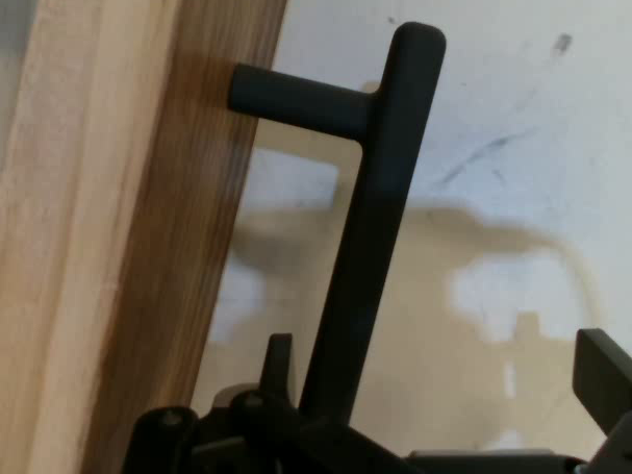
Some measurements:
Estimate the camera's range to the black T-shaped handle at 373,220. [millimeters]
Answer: Approximately 171 mm.
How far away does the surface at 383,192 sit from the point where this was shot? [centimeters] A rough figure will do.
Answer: Approximately 17 cm.
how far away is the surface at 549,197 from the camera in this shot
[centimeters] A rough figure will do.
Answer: Approximately 24 cm.
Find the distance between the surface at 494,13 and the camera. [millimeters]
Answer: Approximately 238 mm.
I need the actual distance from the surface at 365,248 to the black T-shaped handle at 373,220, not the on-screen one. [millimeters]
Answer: Approximately 8 mm.
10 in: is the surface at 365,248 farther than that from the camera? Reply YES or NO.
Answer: NO.
